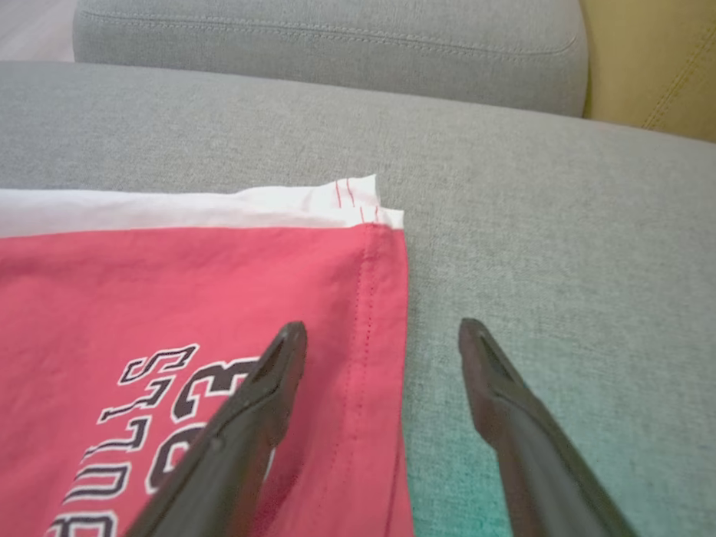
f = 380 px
Between point (155,243) and point (196,354), how far is it?
A. 1.1 in
B. 0.6 in
C. 0.3 in
D. 2.0 in
Answer: D
Given point (452,245) and point (575,325), return the one farther from the camera.
A. point (452,245)
B. point (575,325)
Answer: A
Compute the depth of point (57,473) in camera coordinates.
A. 2.3 in
B. 3.8 in
Answer: B
does point (622,413) sit closer to the lens than point (694,120) does
A. Yes
B. No
Answer: A
In terms of depth, which comes first from the camera: point (196,354) or point (155,243)?
A. point (196,354)
B. point (155,243)
Answer: A
what's the real distance point (694,120) to point (575,325)
A. 19.1 in
B. 50.4 in
C. 11.8 in
D. 31.1 in
Answer: C
